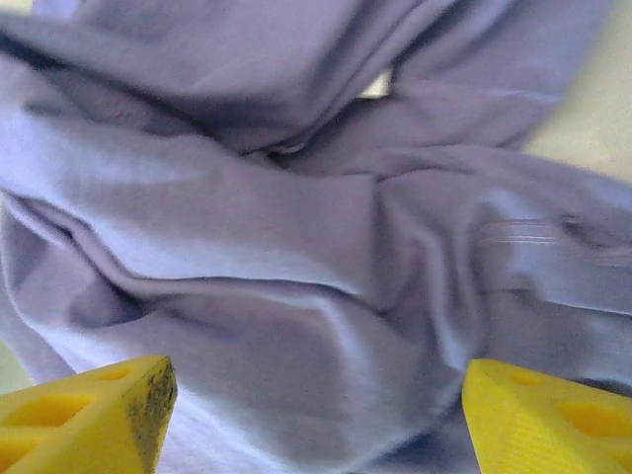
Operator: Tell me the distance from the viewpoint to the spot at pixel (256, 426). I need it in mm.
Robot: 117 mm
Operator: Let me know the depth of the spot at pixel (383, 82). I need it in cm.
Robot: 14.4 cm
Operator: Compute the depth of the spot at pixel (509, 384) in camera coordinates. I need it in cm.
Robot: 7.6 cm
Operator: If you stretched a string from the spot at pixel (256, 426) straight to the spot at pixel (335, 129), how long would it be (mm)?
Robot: 113 mm
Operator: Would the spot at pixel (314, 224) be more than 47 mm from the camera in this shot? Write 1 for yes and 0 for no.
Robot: 1
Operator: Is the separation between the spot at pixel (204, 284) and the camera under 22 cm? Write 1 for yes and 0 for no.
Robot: 1
